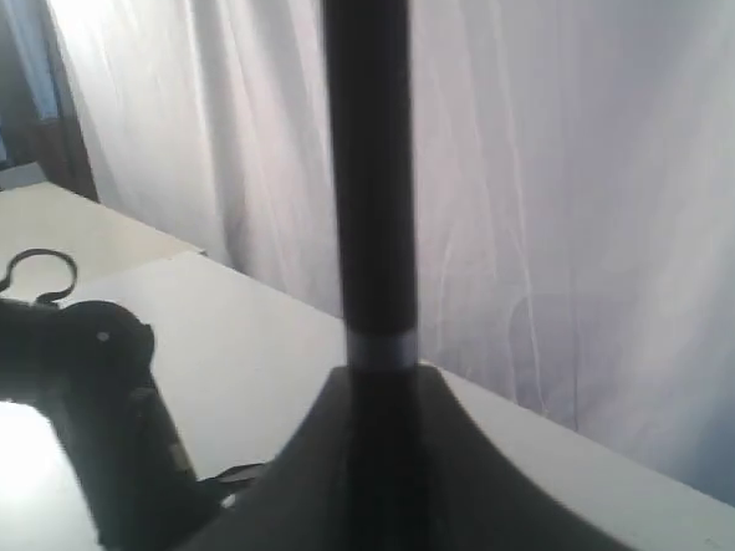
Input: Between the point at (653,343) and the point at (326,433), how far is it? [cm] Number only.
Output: 51.4
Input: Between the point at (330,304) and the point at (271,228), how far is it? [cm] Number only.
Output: 21.7
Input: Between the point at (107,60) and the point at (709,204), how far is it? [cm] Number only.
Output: 161.2
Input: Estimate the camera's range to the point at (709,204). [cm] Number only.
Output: 45.5
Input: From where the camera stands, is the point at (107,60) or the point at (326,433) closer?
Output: point at (326,433)
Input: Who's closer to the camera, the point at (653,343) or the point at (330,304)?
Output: point at (653,343)
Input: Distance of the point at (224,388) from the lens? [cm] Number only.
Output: 69.8
